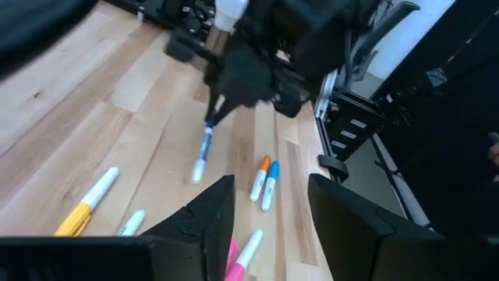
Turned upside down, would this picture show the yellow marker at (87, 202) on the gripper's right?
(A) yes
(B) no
A

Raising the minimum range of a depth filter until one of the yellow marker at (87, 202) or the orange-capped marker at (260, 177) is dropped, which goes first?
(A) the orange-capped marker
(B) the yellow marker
B

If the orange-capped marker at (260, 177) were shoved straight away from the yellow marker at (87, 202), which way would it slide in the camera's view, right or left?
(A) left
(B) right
B

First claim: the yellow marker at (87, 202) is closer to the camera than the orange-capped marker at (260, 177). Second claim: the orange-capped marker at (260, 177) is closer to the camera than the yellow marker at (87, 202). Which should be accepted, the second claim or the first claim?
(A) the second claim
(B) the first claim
B

